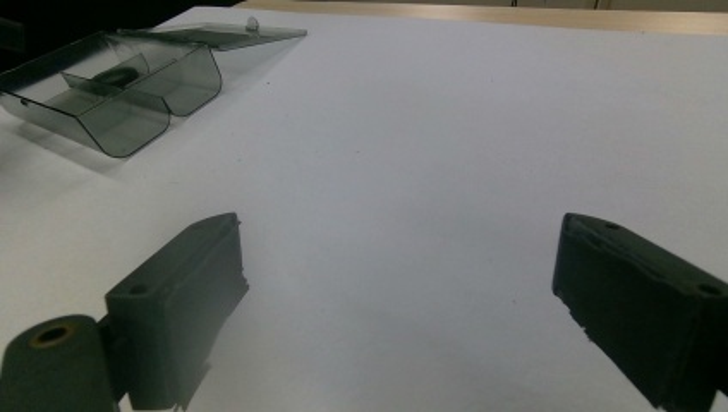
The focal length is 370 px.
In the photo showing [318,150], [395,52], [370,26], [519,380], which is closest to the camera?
[519,380]

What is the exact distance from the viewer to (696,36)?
10.78 inches

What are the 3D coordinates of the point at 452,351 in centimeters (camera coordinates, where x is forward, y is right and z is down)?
(14.4, 3.4, 5.6)

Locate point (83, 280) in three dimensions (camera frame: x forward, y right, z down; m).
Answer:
(0.204, -0.155, 0.041)

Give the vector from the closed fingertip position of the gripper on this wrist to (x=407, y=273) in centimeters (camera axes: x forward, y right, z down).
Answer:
(6.0, 1.2, 2.5)

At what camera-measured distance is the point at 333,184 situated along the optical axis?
0.226 m

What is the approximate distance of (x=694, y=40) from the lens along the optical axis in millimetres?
272

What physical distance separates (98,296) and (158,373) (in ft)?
0.548

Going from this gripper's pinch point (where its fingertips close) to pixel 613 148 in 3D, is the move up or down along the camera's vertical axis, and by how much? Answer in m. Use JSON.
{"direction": "up", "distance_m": 0.038}

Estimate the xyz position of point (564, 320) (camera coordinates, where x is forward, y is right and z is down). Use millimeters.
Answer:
(145, 78, 45)

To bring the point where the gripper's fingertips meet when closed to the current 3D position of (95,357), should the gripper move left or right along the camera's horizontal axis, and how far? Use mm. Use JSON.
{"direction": "left", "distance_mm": 49}

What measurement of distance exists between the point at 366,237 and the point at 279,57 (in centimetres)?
26.6

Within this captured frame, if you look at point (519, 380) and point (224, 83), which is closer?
point (519, 380)

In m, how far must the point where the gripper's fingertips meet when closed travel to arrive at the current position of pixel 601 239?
0.054

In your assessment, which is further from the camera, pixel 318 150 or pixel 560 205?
pixel 318 150

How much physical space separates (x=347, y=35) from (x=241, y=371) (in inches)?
13.49

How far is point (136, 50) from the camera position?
39.0 centimetres

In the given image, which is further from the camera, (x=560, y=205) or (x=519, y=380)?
(x=560, y=205)

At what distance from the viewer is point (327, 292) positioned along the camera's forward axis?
0.566 feet

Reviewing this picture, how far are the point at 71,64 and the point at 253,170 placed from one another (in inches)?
11.50

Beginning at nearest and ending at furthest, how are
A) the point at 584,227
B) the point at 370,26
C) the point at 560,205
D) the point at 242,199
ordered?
the point at 584,227, the point at 560,205, the point at 242,199, the point at 370,26

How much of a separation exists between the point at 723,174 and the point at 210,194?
0.280 metres

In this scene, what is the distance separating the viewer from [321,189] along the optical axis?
0.736ft

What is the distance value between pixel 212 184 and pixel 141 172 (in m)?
0.067

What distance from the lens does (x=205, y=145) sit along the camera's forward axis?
0.284 meters

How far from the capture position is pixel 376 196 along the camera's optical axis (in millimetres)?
211

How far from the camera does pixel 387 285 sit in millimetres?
170
